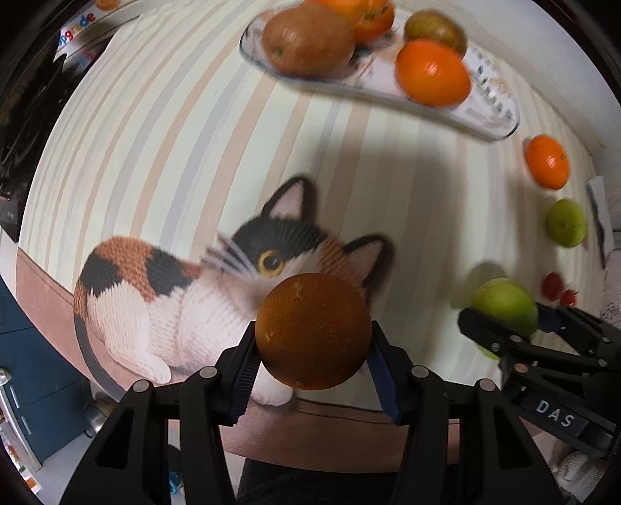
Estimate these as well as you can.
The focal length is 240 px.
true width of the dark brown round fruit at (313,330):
4.7 cm
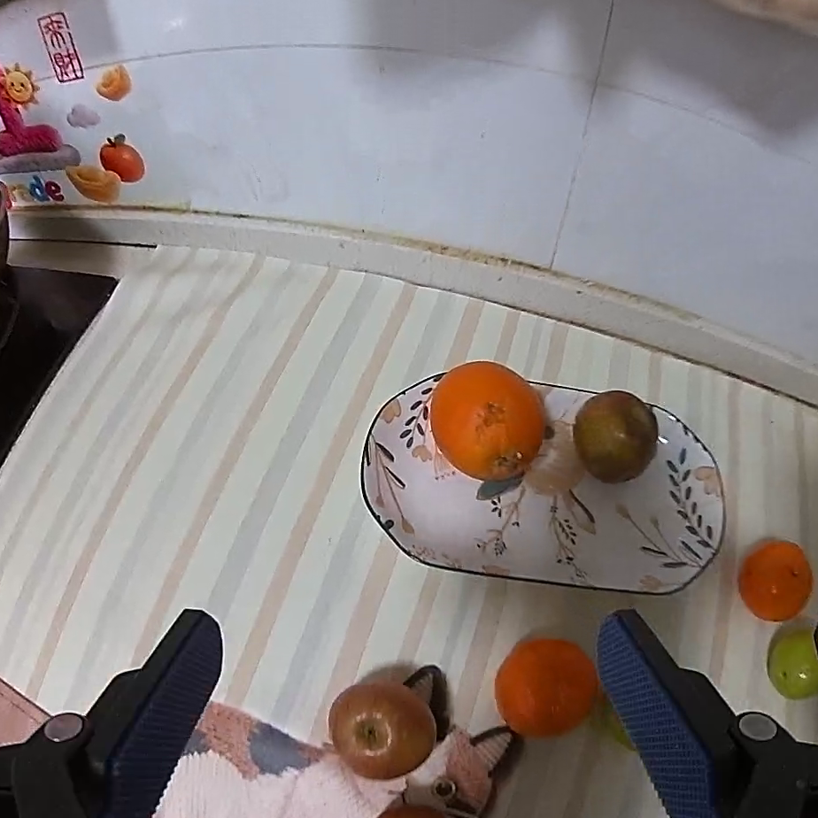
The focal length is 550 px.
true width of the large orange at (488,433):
8.1 cm
